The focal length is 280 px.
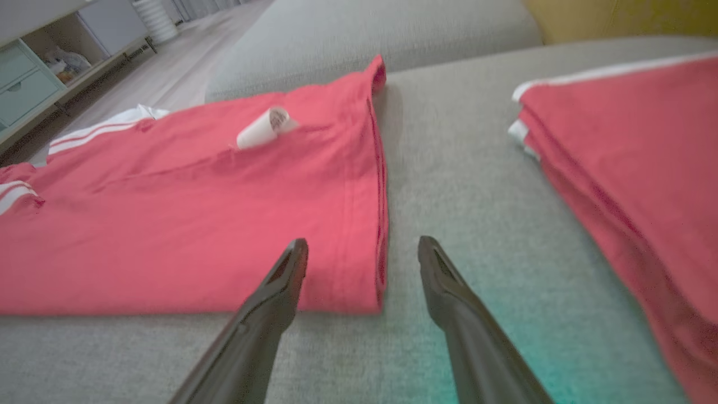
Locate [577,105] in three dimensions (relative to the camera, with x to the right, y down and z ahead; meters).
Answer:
(0.098, -0.054, 0.121)

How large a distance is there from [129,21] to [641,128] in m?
3.18

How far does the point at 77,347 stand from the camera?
123 millimetres

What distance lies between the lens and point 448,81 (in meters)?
0.21

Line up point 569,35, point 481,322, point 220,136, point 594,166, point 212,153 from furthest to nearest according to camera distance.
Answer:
point 569,35 → point 220,136 → point 212,153 → point 594,166 → point 481,322

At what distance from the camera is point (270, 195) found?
0.15 meters

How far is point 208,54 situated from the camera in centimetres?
187.9

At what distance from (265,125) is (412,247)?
10.2 centimetres

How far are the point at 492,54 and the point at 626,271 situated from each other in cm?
38.2

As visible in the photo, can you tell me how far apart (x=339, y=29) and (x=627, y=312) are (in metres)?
0.48

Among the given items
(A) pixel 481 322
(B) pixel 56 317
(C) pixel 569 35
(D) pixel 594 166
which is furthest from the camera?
(C) pixel 569 35

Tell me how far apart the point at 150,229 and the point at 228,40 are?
2.43 m

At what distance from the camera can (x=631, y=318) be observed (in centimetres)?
8.7

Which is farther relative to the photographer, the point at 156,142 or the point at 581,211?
the point at 156,142

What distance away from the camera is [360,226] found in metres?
0.12

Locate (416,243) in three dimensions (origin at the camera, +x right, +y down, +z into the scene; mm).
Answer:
(25, 9, 120)

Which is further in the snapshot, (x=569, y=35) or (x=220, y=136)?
(x=569, y=35)

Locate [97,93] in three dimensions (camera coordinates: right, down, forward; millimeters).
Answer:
(-1973, -987, 1989)

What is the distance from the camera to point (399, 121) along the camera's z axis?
0.603 ft

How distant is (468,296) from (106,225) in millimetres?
211

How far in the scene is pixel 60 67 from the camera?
1.75 m

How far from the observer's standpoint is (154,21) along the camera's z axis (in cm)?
239.8
